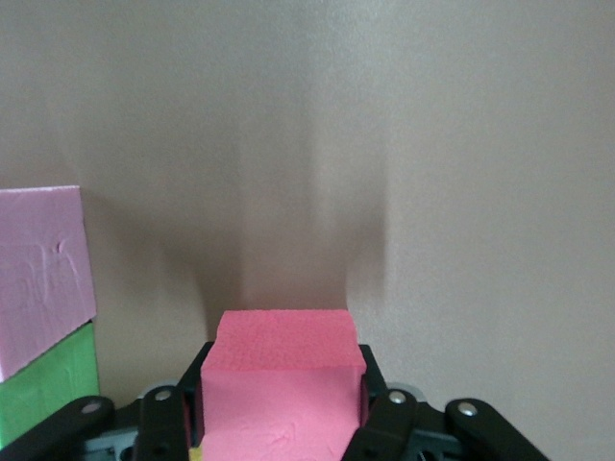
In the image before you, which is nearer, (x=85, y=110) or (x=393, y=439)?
(x=393, y=439)

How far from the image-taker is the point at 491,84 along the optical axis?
16.8cm

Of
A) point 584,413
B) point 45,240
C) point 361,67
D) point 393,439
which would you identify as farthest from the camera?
point 584,413

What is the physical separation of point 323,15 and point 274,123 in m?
0.051

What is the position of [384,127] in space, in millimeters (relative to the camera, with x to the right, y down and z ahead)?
(34, -49, 169)

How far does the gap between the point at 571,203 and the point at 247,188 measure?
0.154 meters

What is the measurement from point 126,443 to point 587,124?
0.222 meters

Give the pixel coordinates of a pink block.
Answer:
(279, 384)

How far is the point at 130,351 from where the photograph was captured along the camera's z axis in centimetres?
18.0

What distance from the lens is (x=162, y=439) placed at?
0.087 m

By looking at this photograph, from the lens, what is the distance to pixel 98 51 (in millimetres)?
160

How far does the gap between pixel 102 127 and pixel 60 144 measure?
0.068ft

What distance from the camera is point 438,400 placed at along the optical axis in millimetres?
189

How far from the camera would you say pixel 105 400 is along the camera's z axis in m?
0.110

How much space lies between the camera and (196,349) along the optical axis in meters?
0.181

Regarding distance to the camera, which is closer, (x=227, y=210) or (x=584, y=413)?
(x=227, y=210)

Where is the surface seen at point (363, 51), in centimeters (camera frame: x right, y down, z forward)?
(2.3, -8.1, 16.4)

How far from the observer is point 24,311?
132 millimetres
